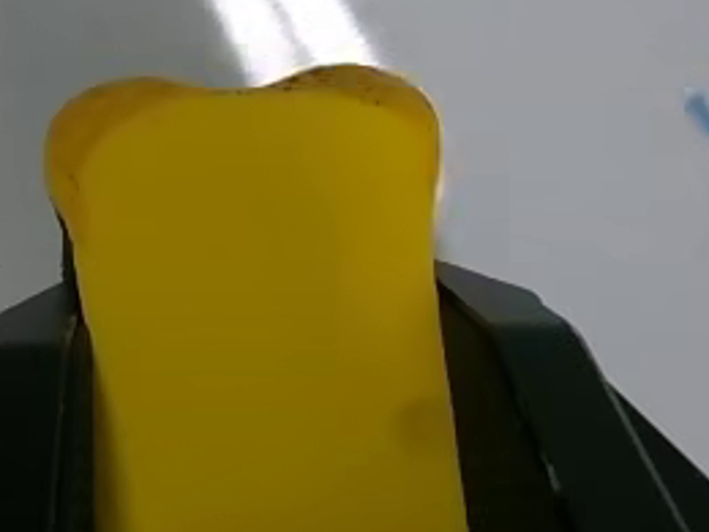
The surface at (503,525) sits 3.1 inches from the camera.
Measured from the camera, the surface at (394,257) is 3.5 inches away.
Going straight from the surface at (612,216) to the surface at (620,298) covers 0.3 inches.
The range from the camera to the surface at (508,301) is 3.6 inches.
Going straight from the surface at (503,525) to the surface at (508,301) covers 0.8 inches.
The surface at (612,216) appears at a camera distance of 4.8 inches.
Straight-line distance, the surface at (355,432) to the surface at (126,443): 0.7 inches.
